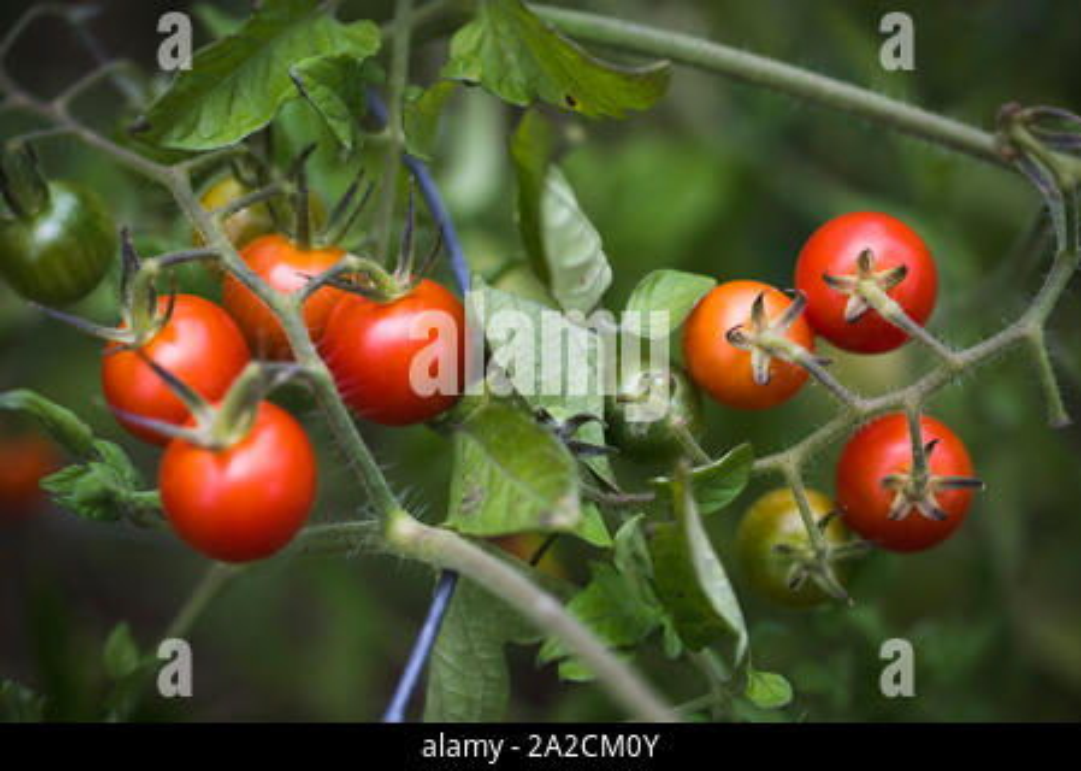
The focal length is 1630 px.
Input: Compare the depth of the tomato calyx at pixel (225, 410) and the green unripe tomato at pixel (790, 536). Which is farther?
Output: green unripe tomato
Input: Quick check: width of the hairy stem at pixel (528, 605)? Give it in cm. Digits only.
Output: 0.5
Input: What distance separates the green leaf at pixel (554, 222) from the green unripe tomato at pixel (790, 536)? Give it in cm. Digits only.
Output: 9.0
